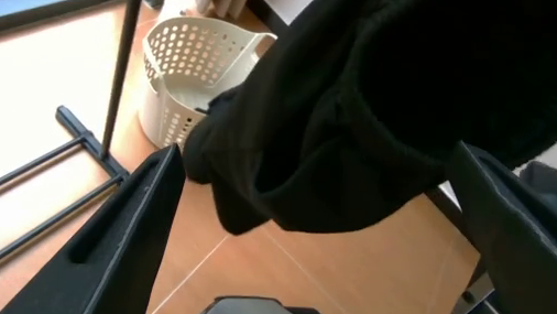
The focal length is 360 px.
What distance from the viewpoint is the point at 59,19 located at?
50.32 inches

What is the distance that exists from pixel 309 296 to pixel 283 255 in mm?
171

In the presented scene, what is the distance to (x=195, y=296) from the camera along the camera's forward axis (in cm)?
105.2

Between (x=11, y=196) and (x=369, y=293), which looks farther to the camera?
(x=369, y=293)

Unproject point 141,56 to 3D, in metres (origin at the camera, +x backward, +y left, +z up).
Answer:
(-1.369, 0.511, 0.373)

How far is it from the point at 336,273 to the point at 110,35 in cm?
121.2

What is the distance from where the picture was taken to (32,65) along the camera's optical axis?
3.784ft

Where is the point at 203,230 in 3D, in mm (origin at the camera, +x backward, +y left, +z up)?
(-1156, 242, -237)

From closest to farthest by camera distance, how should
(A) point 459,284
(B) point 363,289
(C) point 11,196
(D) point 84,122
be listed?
(C) point 11,196
(D) point 84,122
(B) point 363,289
(A) point 459,284

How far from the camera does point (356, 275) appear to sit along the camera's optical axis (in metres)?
1.367

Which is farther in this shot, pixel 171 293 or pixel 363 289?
pixel 363 289

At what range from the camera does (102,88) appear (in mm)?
1232

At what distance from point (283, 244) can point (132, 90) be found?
2.478 ft

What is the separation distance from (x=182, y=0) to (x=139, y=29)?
0.980 ft

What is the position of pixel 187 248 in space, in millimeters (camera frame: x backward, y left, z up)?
(-1105, 279, -281)

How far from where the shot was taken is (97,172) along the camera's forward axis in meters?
1.081

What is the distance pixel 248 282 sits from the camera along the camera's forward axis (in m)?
1.153

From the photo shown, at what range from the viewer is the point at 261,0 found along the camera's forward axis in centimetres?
179.4

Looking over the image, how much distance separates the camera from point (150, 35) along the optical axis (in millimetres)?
1010

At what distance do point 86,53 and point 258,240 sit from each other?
2.865ft

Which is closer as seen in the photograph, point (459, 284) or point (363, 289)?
point (363, 289)

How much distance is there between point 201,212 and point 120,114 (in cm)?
42.6

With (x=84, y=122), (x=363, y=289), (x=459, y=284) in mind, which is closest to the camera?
(x=84, y=122)
